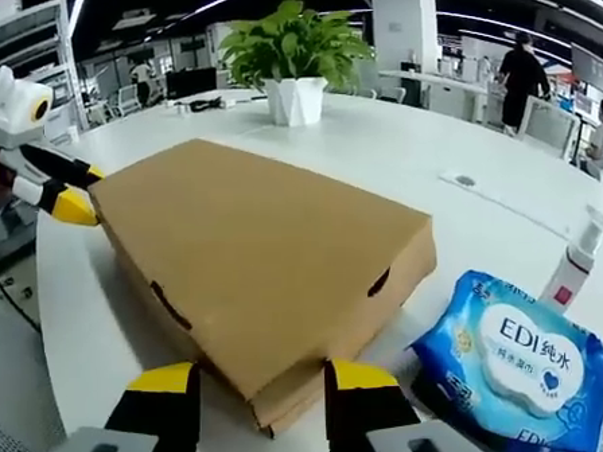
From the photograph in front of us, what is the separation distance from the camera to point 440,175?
44.7cm

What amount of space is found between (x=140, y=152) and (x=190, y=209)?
23.32 inches

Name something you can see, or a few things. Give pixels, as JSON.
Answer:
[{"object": "crinkly blue wipes pack", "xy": [516, 361]}]

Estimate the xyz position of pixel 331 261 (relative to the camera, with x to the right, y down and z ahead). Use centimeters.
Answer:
(1.5, 1.7, 13.8)

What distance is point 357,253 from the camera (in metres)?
0.142

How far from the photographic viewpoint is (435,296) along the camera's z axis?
0.235 m

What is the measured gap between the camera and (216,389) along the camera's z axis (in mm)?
167

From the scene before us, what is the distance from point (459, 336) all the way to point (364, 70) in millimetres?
3147

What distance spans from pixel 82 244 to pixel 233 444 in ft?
1.113

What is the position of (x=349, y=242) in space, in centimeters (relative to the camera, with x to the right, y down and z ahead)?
(2.5, 0.9, 14.9)

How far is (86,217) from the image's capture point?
208 mm

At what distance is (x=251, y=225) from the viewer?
0.166 m

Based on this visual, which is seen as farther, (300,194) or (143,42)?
(143,42)

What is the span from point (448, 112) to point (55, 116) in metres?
3.610

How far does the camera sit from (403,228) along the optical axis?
15.8 cm

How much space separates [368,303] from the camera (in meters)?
0.126

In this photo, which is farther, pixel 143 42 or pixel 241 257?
pixel 143 42
